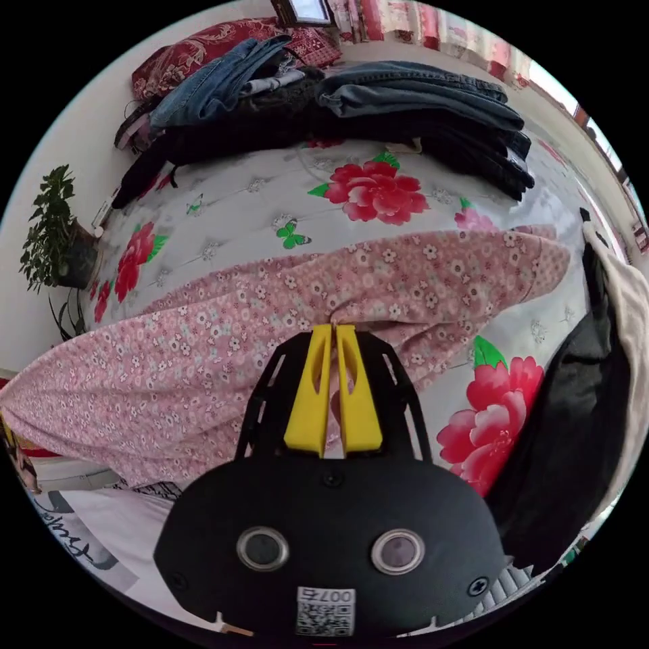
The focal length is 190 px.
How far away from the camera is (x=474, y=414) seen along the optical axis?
0.522 ft

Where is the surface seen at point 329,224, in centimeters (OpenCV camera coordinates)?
(0.5, -13.6, 21.9)

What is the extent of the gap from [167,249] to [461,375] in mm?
497

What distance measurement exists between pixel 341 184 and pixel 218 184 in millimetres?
250

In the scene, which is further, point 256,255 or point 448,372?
point 256,255

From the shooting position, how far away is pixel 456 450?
155mm

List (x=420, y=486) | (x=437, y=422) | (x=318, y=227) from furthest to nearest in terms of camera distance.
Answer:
(x=318, y=227) > (x=437, y=422) > (x=420, y=486)

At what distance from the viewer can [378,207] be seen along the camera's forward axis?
0.213m

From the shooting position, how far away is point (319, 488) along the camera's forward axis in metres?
0.041

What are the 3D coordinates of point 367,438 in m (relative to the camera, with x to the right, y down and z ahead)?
(0.015, 0.037, 0.059)

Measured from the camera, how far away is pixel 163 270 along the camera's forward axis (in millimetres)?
258

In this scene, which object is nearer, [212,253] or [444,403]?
[444,403]

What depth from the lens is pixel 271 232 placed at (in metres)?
0.230

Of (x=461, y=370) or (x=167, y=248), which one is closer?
(x=461, y=370)

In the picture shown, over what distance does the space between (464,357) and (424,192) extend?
0.759 ft

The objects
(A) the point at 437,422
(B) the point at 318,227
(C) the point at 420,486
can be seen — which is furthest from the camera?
(B) the point at 318,227

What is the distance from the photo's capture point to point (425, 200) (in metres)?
0.205

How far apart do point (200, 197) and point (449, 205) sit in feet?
1.446

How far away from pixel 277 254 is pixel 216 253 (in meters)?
0.102

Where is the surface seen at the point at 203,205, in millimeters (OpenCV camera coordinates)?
(-232, -239, 267)

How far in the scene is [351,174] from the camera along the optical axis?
0.228 metres

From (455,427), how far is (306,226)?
0.974ft

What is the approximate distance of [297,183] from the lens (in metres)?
0.239
